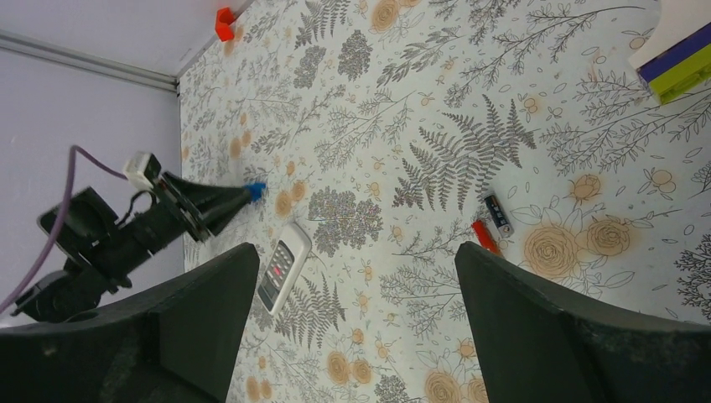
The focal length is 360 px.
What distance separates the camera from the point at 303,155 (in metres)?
0.511

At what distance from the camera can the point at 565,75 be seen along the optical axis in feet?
0.937

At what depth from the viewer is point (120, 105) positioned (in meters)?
0.831

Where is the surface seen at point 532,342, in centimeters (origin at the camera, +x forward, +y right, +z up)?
(8.5, 4.1, -3.2)

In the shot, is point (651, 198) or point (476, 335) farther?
point (651, 198)

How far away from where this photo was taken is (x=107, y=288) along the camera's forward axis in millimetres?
440

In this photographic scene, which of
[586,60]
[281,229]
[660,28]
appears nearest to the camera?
[660,28]

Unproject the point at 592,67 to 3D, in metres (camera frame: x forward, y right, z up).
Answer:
(0.273, 0.178, 0.105)

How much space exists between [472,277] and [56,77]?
3.154 ft

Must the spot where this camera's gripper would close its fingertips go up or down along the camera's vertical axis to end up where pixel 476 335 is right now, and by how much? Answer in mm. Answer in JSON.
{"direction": "down", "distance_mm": 27}

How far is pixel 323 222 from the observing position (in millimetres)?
476

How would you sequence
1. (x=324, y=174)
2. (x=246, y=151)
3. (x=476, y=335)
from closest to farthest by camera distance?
(x=476, y=335), (x=324, y=174), (x=246, y=151)

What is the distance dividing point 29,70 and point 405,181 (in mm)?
822

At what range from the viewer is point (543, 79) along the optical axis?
297 mm

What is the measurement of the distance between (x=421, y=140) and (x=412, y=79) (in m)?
0.069

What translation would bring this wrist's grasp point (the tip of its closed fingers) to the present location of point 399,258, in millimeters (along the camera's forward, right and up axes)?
(240, 44, -38)

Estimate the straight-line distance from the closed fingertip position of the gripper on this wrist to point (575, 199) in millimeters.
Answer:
213

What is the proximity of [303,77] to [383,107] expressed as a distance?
0.164m

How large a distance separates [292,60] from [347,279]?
0.332 metres

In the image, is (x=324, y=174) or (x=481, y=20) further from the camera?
(x=324, y=174)

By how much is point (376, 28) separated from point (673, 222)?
0.345 metres

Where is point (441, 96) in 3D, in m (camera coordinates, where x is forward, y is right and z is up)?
(0.363, 0.083, 0.110)

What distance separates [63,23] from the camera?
2.218 ft

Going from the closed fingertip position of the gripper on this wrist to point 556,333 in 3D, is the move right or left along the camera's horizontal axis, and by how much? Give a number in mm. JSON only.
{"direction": "right", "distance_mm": 42}

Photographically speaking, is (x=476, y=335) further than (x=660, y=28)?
No

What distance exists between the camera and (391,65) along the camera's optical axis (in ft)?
1.341

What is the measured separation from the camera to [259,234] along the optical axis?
578 millimetres
